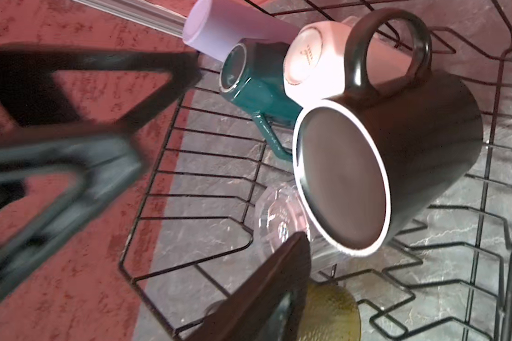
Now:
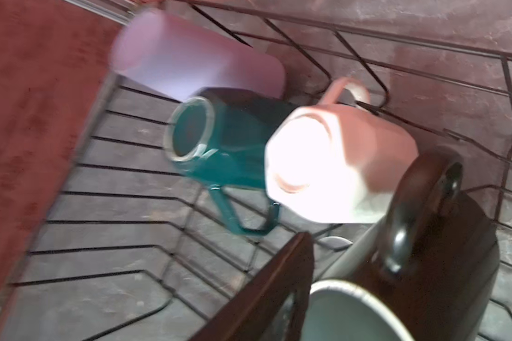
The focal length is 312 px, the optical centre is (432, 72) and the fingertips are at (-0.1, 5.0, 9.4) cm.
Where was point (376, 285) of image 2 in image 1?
[346, 100]
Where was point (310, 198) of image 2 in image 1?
[311, 84]
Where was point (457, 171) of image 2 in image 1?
[420, 33]
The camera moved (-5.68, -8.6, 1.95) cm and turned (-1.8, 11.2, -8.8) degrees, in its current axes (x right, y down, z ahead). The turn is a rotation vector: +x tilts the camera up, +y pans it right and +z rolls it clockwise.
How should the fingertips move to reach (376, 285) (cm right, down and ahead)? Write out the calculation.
Match in image 1: (346, 100)
Lens distortion: small
Without the rotation = (346, 100) rotated by (1.8, -11.2, 8.8) degrees = (273, 73)
Disparity in y = 73 - 285 = -212 px
Pixels from centre = 73 - 72 = 1 px
Depth = (focal length · move down - pixels from centre · move ahead) / disparity = (312 · (-8.6) - 1 · 1.95) / (-212) = (-2683.2 - 1.95) / (-212) = -2685.15 / (-212) = 12.7 cm
Right of the camera ≈ -2.2 cm
Down from the camera ≈ 8.2 cm
Offset = (right, down, depth) - fingertips = (-2.2, 8.2, 12.7) - (-0.1, 5.0, 9.4) = (-2.1, 3.2, 3.3) cm
Between the fingers? no
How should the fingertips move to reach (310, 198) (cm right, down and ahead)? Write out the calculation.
Match in image 1: (311, 84)
Lens distortion: small
Without the rotation = (311, 84) rotated by (1.8, -11.2, 8.8) degrees = (235, 49)
Disparity in y = 49 - 198 = -149 px
Pixels from centre = 49 - 72 = -23 px
Depth = (focal length · move down - pixels from centre · move ahead) / disparity = (312 · (-8.6) - (-23) · 1.95) / (-149) = (-2683.2 - (-44.85)) / (-149) = -2638.35 / (-149) = 17.7 cm
Right of the camera ≈ -6.9 cm
Down from the camera ≈ 6.7 cm
Offset = (right, down, depth) - fingertips = (-6.9, 6.7, 17.7) - (-0.1, 5.0, 9.4) = (-6.8, 1.7, 8.3) cm
Between the fingers? no
